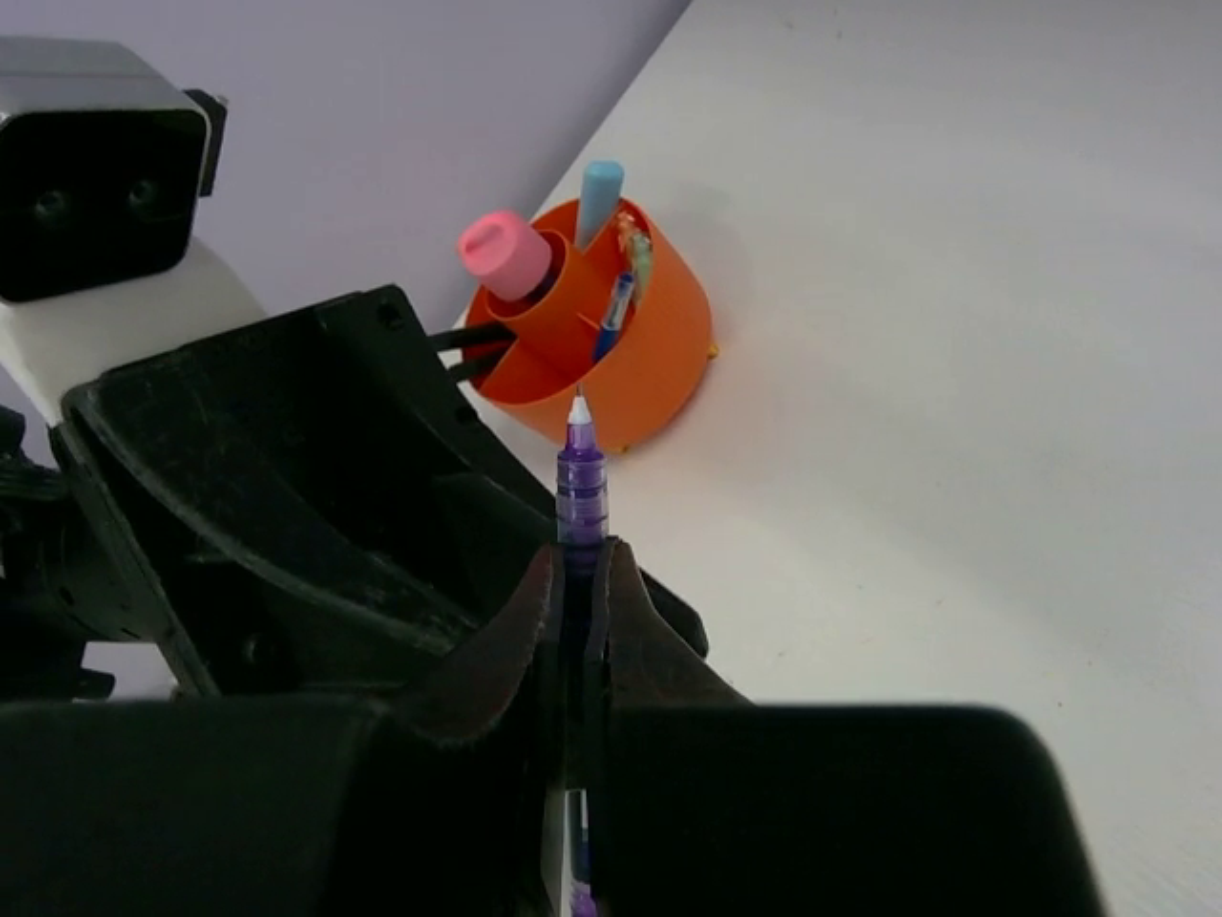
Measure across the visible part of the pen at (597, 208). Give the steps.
True size: about 4.8 cm
Opposite edges: (591, 241), (606, 161)
Apparent size = sqrt((606 - 591)^2 + (241 - 161)^2) = 81 px
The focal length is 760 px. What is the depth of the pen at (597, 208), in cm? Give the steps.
Distance = focal length * true size / apparent size = 760 * 4.8 / 81 = 45.0 cm
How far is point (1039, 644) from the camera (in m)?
0.323
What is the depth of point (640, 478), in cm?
48.1
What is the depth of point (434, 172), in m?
0.626
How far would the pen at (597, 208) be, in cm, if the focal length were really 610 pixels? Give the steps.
Distance = focal length * true size / apparent size = 610 * 4.8 / 81 = 36.1 cm
